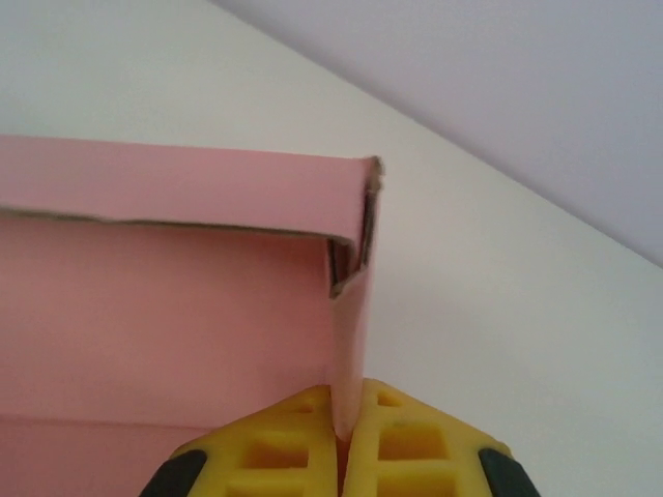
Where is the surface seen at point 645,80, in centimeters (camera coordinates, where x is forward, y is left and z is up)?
(38.6, -30.1, 16.2)

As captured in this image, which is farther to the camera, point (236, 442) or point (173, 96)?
point (173, 96)

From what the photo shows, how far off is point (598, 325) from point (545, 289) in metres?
0.061

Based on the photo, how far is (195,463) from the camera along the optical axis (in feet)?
0.197

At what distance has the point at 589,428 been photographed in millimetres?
322

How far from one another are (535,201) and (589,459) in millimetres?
277

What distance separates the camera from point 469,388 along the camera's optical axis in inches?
12.12

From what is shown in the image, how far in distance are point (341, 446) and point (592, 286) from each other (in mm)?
446

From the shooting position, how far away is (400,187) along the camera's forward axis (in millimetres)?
411

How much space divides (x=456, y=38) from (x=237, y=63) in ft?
0.788

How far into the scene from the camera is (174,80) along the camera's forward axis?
39.5 centimetres

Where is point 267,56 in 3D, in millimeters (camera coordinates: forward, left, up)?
(467, 76, 223)

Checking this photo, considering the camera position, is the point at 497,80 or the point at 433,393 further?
the point at 497,80

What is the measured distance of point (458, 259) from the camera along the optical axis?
38.1cm

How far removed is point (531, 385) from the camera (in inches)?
12.89

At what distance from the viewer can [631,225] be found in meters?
0.484

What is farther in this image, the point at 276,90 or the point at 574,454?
the point at 276,90
